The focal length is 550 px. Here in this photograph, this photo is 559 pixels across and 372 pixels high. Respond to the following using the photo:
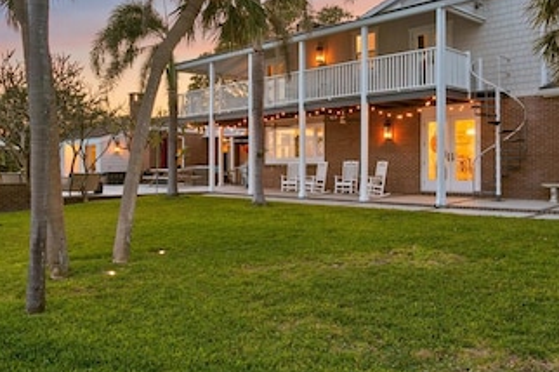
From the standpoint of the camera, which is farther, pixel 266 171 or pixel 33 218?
pixel 266 171

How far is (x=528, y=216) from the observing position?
38.5 ft

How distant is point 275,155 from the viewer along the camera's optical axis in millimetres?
22497

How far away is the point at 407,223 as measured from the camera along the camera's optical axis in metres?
11.0

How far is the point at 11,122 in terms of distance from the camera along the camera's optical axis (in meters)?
16.0

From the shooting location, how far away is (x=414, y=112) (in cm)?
1731

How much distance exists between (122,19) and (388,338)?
45.8ft

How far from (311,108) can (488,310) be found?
41.5 ft

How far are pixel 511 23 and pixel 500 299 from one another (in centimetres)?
1197

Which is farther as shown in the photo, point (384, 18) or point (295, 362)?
point (384, 18)

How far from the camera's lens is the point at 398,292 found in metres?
5.95

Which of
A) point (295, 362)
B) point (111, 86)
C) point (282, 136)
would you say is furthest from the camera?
point (282, 136)

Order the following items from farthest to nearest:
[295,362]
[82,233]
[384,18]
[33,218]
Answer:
[384,18] > [82,233] > [33,218] > [295,362]

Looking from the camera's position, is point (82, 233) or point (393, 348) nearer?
point (393, 348)

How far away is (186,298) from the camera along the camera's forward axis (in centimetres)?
585

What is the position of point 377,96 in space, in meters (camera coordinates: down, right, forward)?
(-2.52, 2.74, 15.37)

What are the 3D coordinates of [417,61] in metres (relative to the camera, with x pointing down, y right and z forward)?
(-3.33, 3.68, 14.62)

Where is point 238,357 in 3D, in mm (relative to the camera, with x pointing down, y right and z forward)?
(1264, -306, 4134)

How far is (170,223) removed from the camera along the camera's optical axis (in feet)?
38.8

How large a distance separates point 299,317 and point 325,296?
2.54ft

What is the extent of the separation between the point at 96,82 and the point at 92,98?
530 millimetres

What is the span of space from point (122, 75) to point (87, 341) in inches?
547

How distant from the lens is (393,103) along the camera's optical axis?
16131 millimetres
